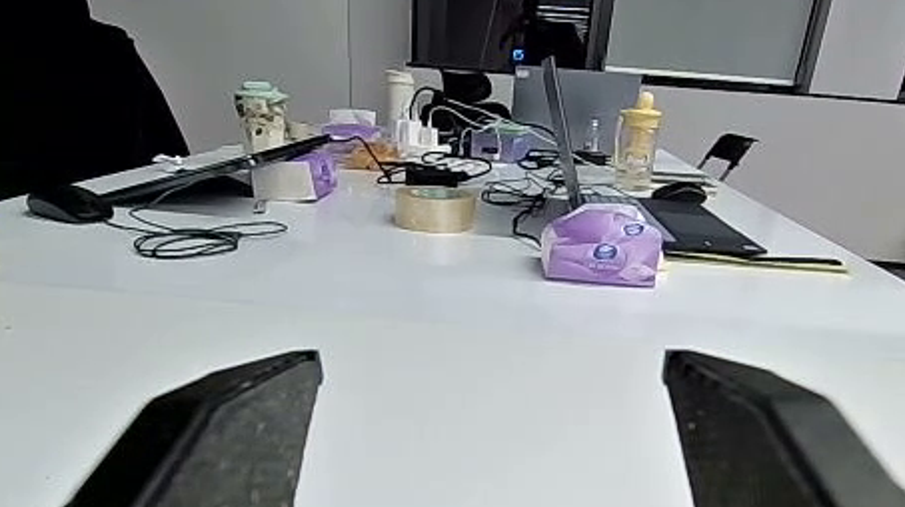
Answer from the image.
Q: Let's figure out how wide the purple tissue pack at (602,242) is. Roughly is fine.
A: 9 centimetres
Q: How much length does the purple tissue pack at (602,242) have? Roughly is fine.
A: 13 centimetres
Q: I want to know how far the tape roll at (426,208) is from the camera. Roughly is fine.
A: 79 centimetres
